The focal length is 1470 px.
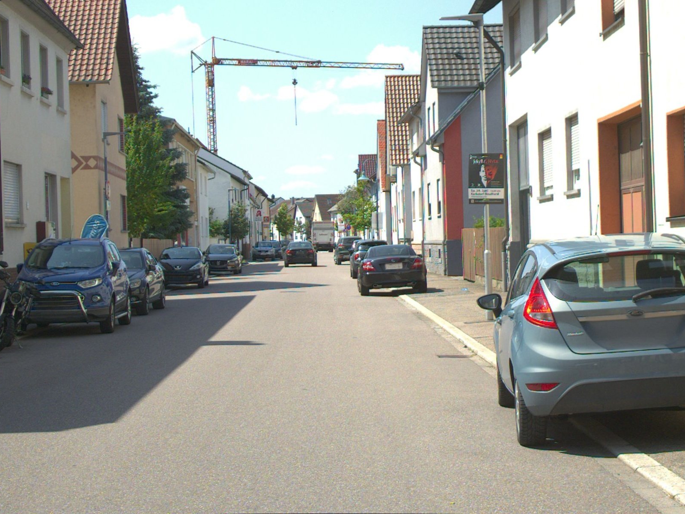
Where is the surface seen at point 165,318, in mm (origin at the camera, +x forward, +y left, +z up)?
(29512, 3558, -1223)

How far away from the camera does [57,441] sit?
1113 centimetres

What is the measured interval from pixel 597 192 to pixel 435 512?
17.1 meters

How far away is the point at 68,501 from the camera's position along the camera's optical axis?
846 centimetres

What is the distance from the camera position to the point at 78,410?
13264mm

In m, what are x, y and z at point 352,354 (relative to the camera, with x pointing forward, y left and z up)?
(19.37, -0.13, -1.27)

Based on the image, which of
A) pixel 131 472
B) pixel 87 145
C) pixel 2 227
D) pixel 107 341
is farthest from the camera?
pixel 87 145

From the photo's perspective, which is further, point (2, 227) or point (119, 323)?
point (2, 227)

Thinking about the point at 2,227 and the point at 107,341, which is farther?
the point at 2,227

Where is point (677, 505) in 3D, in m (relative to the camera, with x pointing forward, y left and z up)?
(8.34, -1.90, -1.40)

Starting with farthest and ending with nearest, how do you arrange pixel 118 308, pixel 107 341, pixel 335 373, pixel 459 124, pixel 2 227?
pixel 459 124
pixel 2 227
pixel 118 308
pixel 107 341
pixel 335 373

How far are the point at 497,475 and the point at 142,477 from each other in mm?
2264

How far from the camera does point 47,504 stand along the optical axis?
8.40 m

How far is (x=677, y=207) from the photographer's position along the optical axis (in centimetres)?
1833

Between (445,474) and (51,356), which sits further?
(51,356)

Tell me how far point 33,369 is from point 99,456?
326 inches

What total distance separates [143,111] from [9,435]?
44.1 metres

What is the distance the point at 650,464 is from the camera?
972 cm

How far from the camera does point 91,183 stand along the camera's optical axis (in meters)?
45.0

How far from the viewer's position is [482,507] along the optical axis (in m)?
8.36

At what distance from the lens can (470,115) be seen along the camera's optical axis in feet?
168

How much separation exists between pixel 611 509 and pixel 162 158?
5959cm

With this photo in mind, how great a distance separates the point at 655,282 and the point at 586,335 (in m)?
1.33
